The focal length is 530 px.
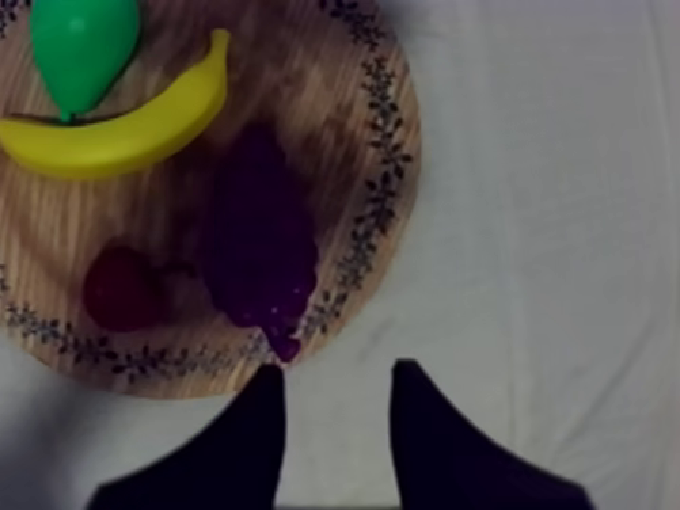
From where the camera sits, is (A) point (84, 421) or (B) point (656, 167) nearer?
(A) point (84, 421)

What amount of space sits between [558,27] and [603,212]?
0.477 feet

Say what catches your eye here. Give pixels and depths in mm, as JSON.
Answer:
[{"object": "banana", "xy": [121, 129], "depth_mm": 256}, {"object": "small red fruit", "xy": [124, 288], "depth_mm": 260}, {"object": "round wooden board", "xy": [330, 115], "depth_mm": 310}, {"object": "green pear", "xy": [82, 46], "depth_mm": 229}]

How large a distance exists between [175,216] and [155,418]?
0.432ft

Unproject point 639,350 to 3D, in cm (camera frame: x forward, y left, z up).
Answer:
(40.8, -26.5, -8.5)

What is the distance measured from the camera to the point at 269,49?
29.6 centimetres

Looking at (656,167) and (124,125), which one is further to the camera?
(656,167)

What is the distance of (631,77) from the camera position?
0.359m

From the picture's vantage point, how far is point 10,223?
27.2 centimetres

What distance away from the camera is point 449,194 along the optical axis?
1.112 ft

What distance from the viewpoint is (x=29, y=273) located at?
0.913 feet

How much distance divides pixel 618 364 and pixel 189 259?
1.167ft

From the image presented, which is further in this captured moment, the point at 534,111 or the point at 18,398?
the point at 534,111

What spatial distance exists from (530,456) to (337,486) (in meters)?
0.166

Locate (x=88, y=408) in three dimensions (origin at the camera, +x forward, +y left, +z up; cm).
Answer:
(30.4, 16.3, -9.9)

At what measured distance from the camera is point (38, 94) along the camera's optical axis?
0.871 ft

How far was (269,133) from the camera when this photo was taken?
1.002 ft

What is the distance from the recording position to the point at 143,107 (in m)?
0.259
